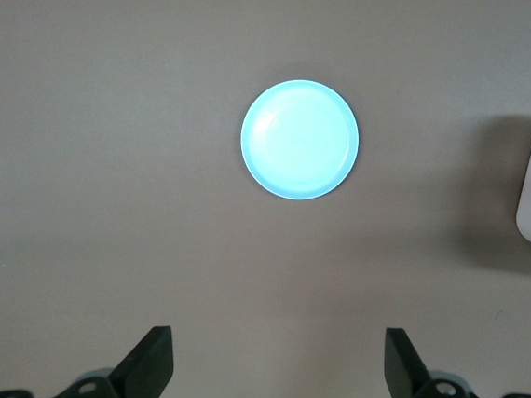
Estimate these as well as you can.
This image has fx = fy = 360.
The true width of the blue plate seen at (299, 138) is 7 inches.
